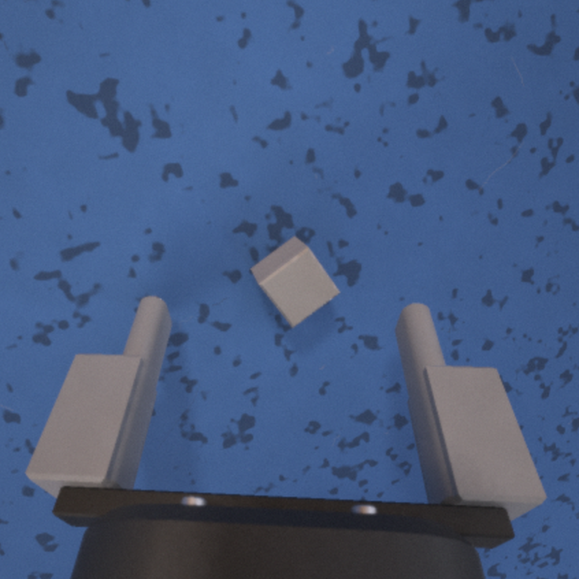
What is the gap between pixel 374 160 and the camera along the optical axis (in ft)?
0.478

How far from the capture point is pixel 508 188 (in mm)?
162

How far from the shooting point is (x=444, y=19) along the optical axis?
0.135m

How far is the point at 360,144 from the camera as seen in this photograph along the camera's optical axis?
5.61 inches

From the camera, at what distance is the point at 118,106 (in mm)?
120

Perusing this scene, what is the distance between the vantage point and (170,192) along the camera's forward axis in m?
0.133

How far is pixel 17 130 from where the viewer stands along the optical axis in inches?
4.57

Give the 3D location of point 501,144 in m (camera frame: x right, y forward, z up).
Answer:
(0.080, 0.155, 0.056)

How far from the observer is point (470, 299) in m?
0.174

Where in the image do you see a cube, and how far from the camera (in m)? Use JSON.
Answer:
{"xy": [294, 281], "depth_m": 0.132}

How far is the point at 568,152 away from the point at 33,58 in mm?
194

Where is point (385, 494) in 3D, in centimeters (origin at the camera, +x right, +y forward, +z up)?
(4.4, 19.8, -9.5)

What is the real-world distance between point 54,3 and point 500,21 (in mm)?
147
